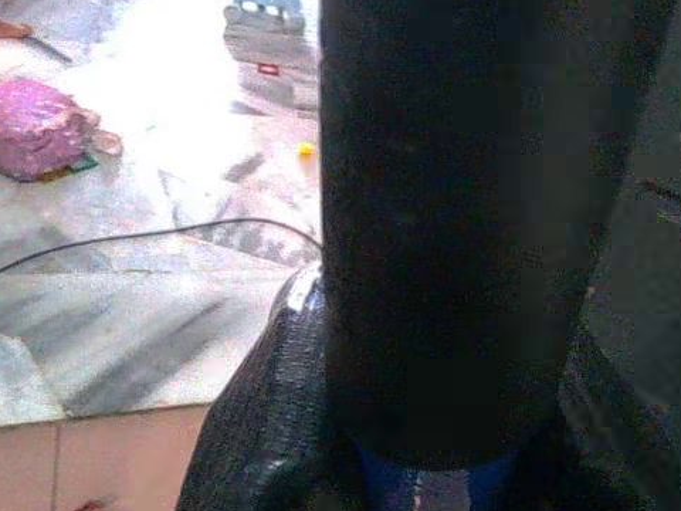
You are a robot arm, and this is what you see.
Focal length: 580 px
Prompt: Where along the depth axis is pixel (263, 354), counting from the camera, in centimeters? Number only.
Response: 7.0

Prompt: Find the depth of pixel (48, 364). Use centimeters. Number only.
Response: 96.2

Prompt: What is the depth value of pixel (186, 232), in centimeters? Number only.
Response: 125.8

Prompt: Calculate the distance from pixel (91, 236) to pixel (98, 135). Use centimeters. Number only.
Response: 35.5

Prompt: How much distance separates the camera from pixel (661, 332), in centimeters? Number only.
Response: 89.7

